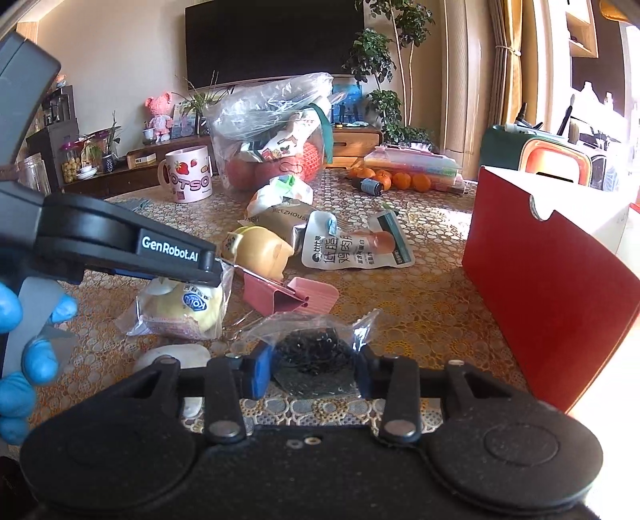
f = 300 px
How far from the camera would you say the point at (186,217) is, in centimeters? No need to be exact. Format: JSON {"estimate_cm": 44}
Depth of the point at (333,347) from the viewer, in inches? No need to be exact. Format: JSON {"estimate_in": 5}
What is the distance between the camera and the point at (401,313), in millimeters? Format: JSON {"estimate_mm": 234}
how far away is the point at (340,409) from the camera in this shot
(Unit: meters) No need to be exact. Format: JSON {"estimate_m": 0.16}
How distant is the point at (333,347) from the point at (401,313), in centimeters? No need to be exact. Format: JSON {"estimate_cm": 13}
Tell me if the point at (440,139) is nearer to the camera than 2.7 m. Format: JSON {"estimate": true}
